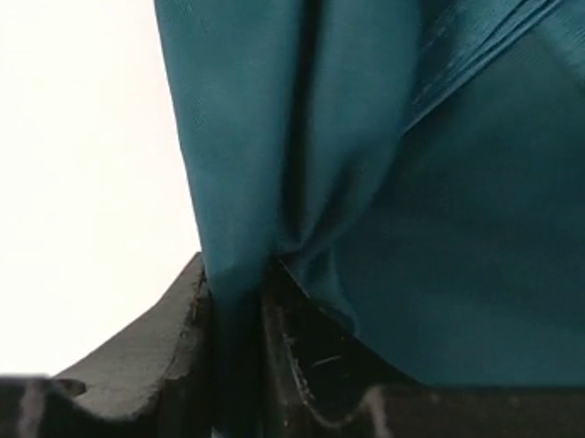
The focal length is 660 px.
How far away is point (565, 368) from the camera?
128 mm

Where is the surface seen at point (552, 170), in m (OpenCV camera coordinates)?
(0.046, -0.009, 0.121)

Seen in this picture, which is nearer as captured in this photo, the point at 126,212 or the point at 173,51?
the point at 173,51

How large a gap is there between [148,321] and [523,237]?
7.1 cm

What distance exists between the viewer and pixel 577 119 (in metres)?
0.117

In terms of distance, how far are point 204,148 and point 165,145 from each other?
2.9 centimetres

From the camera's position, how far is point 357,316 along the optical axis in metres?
0.144

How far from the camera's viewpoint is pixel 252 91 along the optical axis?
12.7 cm

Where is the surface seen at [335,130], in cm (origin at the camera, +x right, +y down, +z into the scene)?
(0.8, -1.7, 12.5)

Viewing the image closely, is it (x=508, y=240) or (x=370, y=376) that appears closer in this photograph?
(x=370, y=376)

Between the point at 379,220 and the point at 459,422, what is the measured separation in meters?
0.102

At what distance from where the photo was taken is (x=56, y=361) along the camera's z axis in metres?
0.192

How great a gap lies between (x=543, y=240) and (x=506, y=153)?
1.8 cm

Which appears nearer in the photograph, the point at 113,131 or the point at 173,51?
the point at 173,51

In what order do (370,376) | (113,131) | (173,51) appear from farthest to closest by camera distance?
(113,131)
(173,51)
(370,376)

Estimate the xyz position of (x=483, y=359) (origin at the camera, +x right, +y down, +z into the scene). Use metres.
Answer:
(0.038, 0.028, 0.136)

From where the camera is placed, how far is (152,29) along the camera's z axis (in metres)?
0.152

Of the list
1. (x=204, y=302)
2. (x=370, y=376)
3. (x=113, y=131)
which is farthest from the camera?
(x=113, y=131)

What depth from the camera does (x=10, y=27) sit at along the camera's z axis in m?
0.171

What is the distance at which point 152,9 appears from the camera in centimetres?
15.1

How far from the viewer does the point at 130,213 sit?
0.551 feet

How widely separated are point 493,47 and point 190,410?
0.081 meters

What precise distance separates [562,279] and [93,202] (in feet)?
0.374
